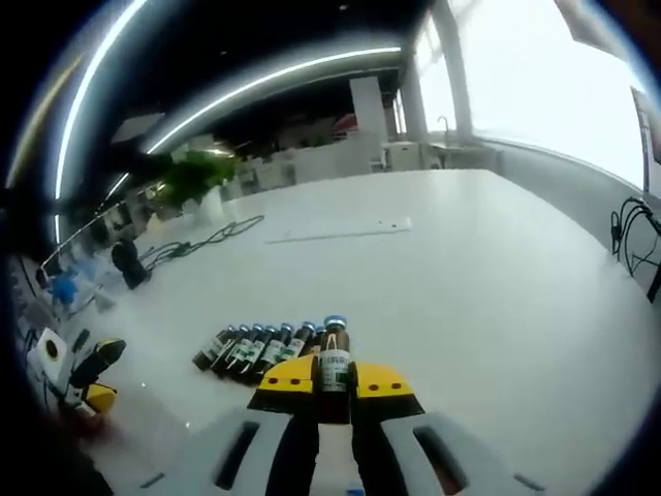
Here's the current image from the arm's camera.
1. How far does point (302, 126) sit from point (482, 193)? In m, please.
4.66 m.
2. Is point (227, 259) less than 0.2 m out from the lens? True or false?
False.
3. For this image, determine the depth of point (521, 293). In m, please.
0.20 m.
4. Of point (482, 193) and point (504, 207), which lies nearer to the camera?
Point (504, 207).
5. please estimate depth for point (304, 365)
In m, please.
0.09 m.
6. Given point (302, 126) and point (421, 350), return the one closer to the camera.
Point (421, 350).
